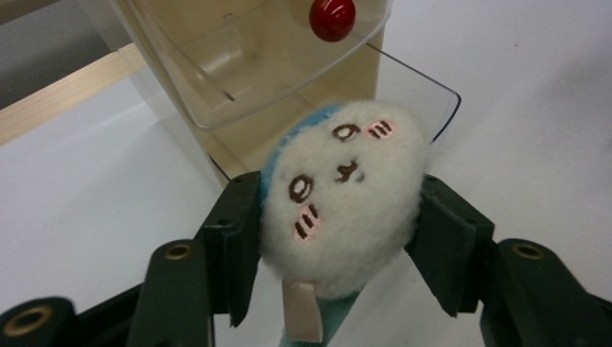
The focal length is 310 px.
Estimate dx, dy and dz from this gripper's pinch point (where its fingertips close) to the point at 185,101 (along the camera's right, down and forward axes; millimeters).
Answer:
(-57, -34, 8)

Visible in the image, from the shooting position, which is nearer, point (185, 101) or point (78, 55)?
point (185, 101)

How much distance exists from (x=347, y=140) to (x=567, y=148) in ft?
0.821

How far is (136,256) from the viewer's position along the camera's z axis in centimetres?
21.8

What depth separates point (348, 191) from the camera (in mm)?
72

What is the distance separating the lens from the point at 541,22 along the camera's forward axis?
1.082 feet

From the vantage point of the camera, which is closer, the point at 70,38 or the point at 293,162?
the point at 293,162

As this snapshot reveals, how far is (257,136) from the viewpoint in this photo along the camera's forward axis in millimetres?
251

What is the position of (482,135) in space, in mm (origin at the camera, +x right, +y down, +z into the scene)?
(144, -31, 252)

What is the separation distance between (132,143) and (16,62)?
6.821ft

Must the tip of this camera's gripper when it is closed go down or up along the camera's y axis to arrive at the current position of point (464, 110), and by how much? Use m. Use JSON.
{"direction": "up", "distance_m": 0.060}

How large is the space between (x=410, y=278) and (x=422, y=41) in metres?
0.252

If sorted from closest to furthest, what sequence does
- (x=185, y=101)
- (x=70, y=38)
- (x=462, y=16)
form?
(x=185, y=101) < (x=462, y=16) < (x=70, y=38)

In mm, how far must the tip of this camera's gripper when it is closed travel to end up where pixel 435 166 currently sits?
155

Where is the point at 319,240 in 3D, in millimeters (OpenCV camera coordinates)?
(3, 15, 71)

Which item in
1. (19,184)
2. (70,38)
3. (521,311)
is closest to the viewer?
(521,311)

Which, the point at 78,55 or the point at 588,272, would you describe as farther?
the point at 78,55

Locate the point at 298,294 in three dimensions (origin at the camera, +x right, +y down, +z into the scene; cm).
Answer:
(-0.2, 2.9, 7.4)

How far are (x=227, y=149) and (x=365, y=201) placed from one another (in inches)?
7.51

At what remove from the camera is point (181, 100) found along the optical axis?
0.118 m

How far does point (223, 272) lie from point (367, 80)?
182mm

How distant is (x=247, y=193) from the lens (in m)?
0.084

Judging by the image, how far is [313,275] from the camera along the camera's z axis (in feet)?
0.235

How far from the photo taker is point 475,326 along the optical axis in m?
0.175

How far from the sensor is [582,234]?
19.9cm

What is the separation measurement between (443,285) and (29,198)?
12.46 inches

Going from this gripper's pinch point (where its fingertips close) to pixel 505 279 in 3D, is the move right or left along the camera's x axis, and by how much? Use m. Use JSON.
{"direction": "right", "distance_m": 0.028}
